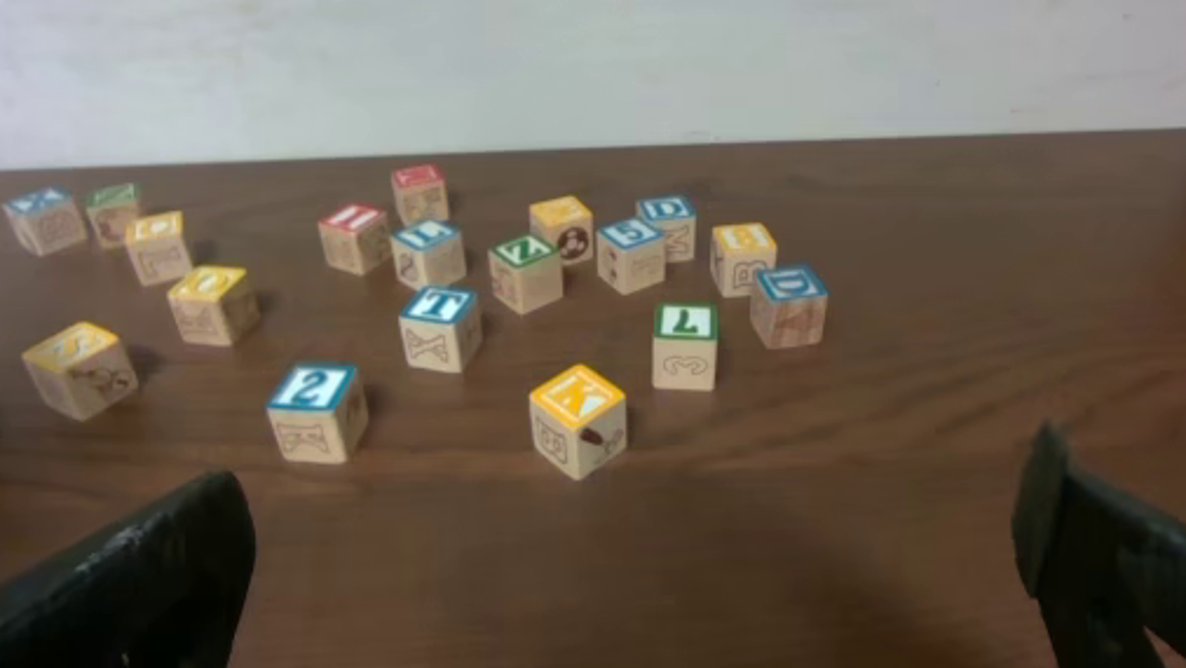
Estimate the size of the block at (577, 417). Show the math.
Physical size ~ 4.2 cm
Edges: (553, 378), (606, 463)
Apparent size = sqrt((606 - 553)**2 + (463 - 378)**2) = 100 px
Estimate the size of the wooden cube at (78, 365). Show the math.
Physical size ~ 3.9 cm
Edges: (62, 334), (102, 408)
Apparent size = sqrt((102 - 62)**2 + (408 - 334)**2) = 84 px
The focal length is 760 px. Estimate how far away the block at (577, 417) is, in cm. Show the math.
Distance = focal length * physical size / apparent size = 760 * 4.2 / 100 = 31.9 cm
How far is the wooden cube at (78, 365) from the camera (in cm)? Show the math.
Distance = focal length * physical size / apparent size = 760 * 3.9 / 84 = 35.3 cm
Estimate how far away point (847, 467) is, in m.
0.318
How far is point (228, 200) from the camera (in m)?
0.546
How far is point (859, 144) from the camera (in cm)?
60.9
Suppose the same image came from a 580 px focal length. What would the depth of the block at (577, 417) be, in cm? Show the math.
Distance = focal length * physical size / apparent size = 580 * 4.2 / 100 = 24.4 cm
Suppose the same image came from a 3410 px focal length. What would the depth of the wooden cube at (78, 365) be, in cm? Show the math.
Distance = focal length * physical size / apparent size = 3410 * 3.9 / 84 = 158.3 cm
